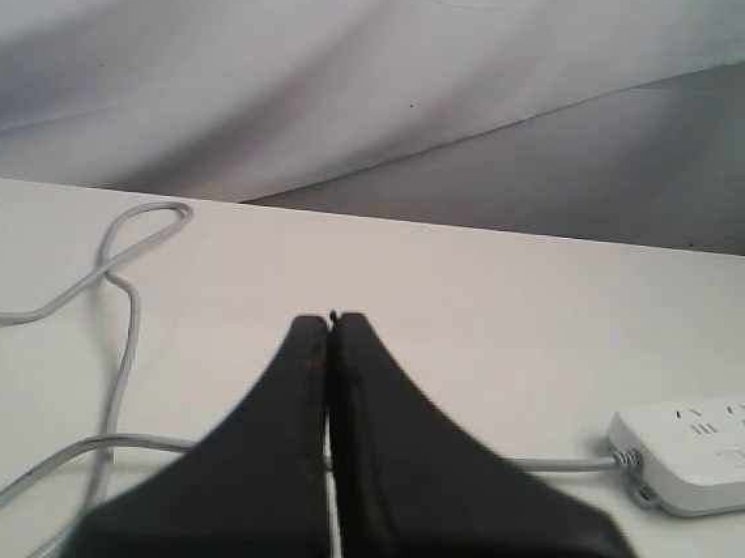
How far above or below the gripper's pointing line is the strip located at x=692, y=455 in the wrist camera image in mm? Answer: down: 199
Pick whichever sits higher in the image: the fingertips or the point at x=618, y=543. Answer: the fingertips
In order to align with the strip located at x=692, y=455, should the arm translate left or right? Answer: right
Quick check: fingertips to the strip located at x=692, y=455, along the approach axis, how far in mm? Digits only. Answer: 213
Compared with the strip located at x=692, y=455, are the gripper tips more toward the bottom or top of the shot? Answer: top
